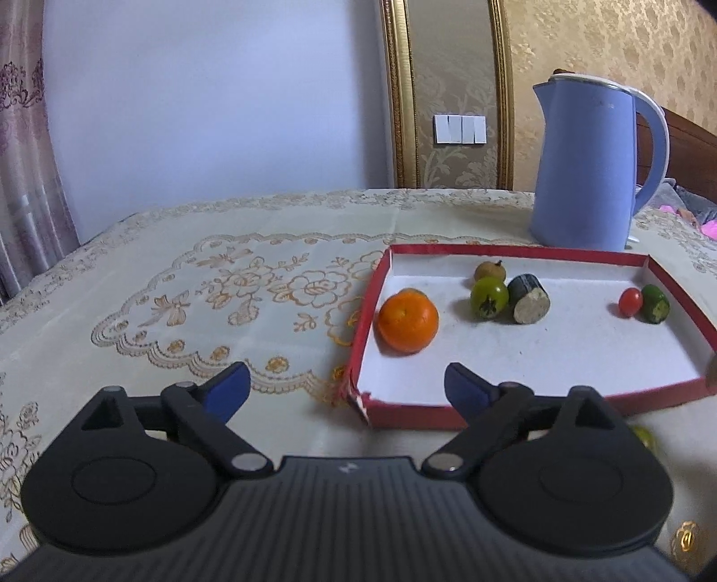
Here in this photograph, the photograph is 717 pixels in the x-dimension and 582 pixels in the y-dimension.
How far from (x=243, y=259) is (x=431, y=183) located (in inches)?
29.35

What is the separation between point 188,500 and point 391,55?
100.9cm

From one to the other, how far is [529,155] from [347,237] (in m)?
0.917

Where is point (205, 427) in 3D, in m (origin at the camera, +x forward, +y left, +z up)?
(0.073, 0.036, -0.036)

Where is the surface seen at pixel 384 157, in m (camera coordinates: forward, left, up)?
(1.013, -0.118, 0.409)

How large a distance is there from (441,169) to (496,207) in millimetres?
501

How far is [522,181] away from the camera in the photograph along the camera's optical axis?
102.3 centimetres

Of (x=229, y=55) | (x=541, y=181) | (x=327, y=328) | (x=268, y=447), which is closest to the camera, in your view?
(x=268, y=447)

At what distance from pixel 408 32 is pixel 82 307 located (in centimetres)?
99.8

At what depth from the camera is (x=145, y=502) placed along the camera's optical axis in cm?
4.3

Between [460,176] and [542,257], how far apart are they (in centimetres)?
76.2

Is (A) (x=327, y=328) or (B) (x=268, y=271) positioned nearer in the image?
(A) (x=327, y=328)

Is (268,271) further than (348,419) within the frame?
Yes

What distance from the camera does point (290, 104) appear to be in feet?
2.977

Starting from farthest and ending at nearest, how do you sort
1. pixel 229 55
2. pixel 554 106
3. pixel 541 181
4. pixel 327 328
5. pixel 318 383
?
pixel 229 55
pixel 541 181
pixel 554 106
pixel 327 328
pixel 318 383

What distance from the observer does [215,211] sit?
63.1 centimetres

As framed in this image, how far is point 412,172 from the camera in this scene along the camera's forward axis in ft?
3.109

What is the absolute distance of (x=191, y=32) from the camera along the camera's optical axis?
2.448 feet

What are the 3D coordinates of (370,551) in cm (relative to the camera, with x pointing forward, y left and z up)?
(3.9, -0.4, -4.0)

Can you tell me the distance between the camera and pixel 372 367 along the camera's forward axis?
22.3cm

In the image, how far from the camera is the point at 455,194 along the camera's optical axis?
584mm

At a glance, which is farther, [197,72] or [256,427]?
[197,72]

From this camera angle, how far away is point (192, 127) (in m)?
0.903
